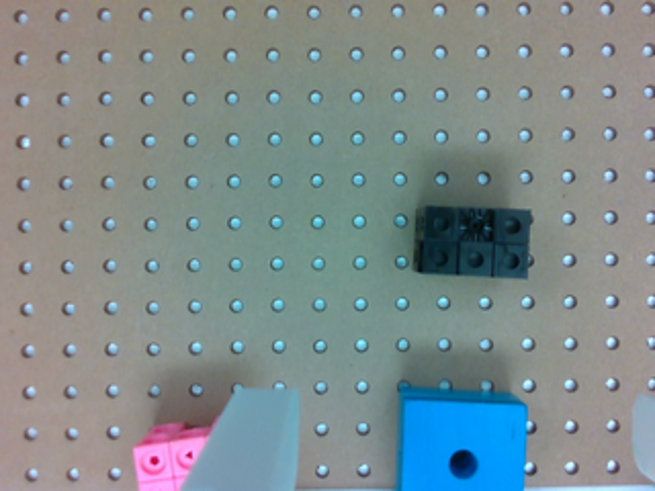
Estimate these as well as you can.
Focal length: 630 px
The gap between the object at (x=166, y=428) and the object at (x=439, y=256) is 6.5 inches.
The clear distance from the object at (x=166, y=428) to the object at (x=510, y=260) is 7.8 inches.
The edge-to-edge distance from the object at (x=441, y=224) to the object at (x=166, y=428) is 6.9 inches.
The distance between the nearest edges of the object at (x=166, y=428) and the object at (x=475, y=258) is 7.2 inches.
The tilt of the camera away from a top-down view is 1°.
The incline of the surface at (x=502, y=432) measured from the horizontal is 1°.
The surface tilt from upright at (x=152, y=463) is 87°.
